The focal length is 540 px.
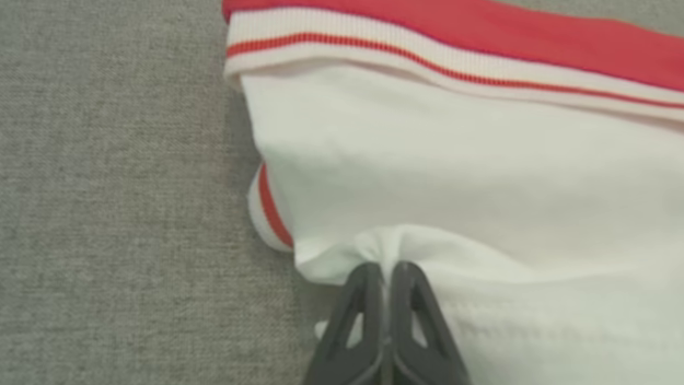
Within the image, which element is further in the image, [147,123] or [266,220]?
[147,123]

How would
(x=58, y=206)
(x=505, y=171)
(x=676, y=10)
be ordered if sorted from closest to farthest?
(x=505, y=171), (x=58, y=206), (x=676, y=10)

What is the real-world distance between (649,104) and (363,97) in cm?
6.6

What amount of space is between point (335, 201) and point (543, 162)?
0.151 ft

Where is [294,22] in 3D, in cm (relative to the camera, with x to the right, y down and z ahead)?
(-1.1, -4.0, 13.0)

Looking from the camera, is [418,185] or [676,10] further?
[676,10]

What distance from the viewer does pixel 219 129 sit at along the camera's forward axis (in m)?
0.163

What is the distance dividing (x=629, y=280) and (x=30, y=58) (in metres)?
0.181

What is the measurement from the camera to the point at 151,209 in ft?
0.466

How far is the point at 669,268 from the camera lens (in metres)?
0.110

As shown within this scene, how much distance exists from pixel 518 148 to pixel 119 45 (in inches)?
5.28

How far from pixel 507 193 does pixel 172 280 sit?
82mm

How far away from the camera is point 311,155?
11.4 cm

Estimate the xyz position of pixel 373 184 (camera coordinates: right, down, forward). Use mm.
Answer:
(7, -2, 115)

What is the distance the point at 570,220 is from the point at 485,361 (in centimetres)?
3.8

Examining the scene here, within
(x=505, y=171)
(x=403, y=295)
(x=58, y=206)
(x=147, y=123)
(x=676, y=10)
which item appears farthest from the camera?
(x=676, y=10)

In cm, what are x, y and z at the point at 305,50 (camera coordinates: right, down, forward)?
(-0.8, -3.2, 12.5)

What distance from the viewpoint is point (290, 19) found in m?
0.131

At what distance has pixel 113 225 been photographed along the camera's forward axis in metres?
0.138

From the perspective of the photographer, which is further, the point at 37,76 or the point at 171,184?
the point at 37,76

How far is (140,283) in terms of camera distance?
0.129 m

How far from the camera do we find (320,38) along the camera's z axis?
127 millimetres

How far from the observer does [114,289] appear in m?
0.127
